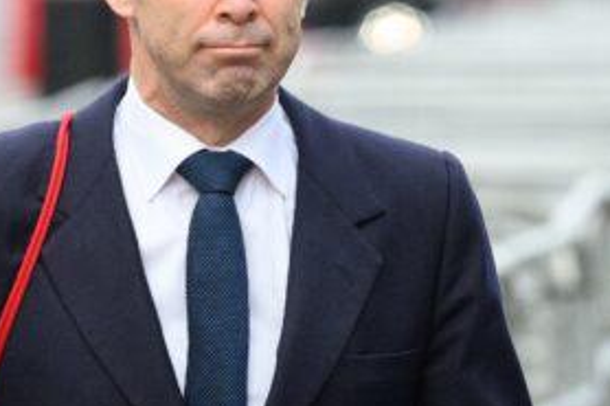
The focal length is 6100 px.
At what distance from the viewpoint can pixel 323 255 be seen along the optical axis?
642 cm

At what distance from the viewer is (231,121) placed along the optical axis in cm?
643

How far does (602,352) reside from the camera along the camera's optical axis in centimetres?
1276

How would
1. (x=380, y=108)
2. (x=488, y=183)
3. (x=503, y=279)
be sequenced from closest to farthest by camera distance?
(x=503, y=279), (x=488, y=183), (x=380, y=108)

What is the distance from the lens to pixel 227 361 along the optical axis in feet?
20.8

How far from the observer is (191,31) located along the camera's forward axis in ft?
20.7

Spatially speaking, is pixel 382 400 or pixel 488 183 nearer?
pixel 382 400

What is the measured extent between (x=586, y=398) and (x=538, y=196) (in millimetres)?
2014

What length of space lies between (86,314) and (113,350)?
56 mm

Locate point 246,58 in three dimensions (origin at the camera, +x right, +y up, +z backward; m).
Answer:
(-0.06, 0.15, -6.31)

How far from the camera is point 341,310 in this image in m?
6.37

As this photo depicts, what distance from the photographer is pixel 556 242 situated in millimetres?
11038

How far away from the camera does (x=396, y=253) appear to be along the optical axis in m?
6.51

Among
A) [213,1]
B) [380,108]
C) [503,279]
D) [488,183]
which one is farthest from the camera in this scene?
[380,108]

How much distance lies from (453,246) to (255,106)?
0.31 metres

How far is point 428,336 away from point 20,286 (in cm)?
45

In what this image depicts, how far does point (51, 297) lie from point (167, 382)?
0.18 metres

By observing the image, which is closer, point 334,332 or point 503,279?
point 334,332

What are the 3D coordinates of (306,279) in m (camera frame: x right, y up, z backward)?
(0.00, -0.08, -6.39)

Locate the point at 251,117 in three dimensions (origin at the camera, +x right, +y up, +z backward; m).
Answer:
(-0.06, 0.09, -6.45)

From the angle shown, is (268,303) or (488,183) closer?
(268,303)

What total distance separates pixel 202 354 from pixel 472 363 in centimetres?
31

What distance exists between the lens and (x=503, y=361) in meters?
6.55
